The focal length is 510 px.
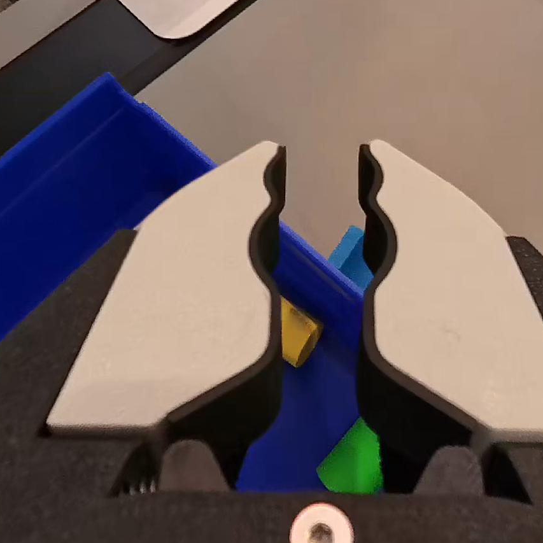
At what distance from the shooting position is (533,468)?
0.202 feet

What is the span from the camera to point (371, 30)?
38.2 cm

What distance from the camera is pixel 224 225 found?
9.8 centimetres

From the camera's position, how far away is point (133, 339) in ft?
0.260

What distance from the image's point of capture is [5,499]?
0.212 ft

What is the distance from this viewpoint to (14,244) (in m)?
0.339

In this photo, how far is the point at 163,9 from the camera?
1.415 ft

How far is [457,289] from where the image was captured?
8.2 centimetres

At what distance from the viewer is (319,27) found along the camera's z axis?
1.293 ft
